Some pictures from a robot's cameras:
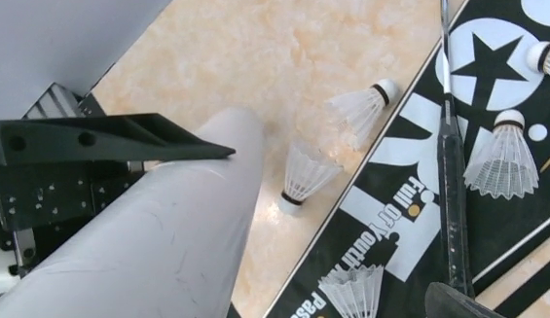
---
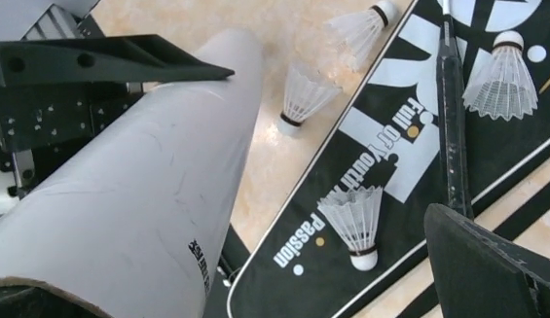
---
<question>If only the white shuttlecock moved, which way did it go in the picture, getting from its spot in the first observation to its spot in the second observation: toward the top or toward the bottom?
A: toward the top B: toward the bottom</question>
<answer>A</answer>
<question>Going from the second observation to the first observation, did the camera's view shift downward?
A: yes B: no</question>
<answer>B</answer>
